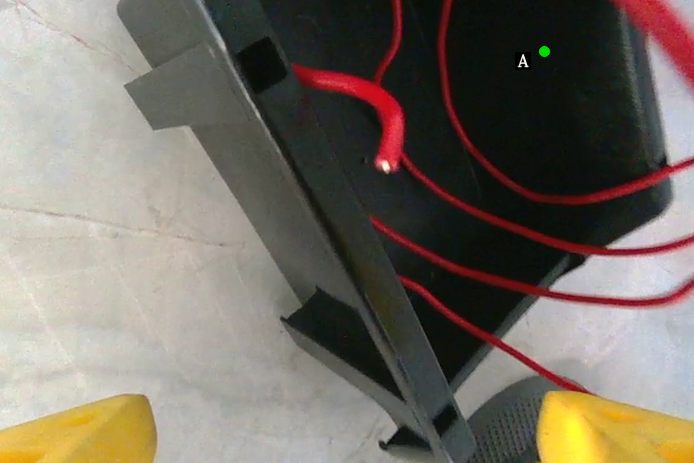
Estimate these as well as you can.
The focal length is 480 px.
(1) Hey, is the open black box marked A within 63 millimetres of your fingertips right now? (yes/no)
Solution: No
